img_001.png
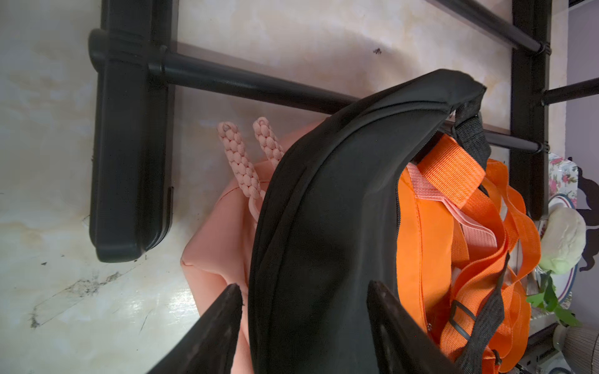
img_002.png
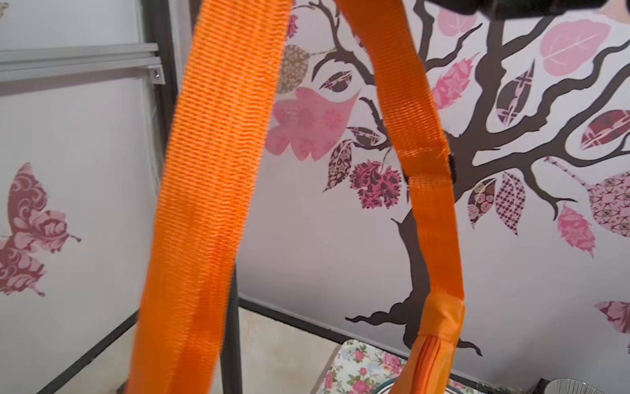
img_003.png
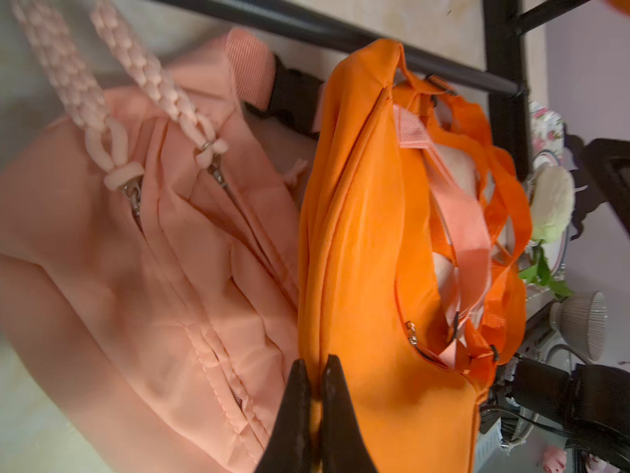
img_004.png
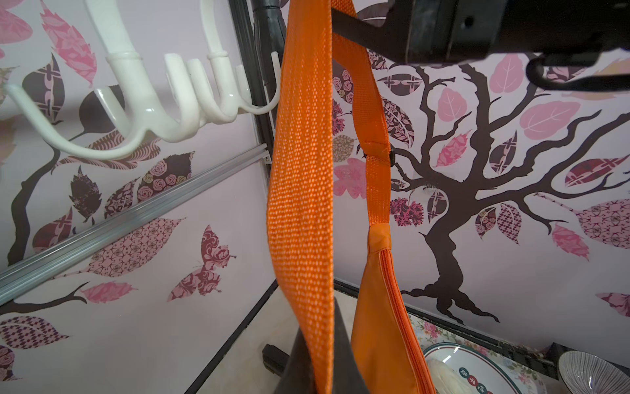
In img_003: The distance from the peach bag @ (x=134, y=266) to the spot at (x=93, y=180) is 37 millimeters.
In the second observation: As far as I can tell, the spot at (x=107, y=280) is 634 millimeters from the camera.
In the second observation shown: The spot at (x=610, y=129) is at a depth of 457 millimeters.
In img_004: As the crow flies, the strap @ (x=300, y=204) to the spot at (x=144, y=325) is 579 millimeters.
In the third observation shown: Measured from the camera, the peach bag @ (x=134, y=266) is 115 millimeters away.
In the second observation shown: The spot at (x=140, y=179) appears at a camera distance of 673 millimeters.
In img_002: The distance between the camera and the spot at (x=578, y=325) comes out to 541 millimeters.
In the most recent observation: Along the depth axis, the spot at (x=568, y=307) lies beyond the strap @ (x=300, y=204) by 391 millimeters.
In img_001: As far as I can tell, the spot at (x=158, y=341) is 160 millimeters from the camera.
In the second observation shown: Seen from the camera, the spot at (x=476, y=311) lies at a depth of 598 millimeters.
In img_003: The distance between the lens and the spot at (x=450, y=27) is 316 millimeters.
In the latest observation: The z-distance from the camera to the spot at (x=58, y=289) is 344 millimeters.
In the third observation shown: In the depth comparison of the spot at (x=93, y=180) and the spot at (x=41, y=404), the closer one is the spot at (x=93, y=180).
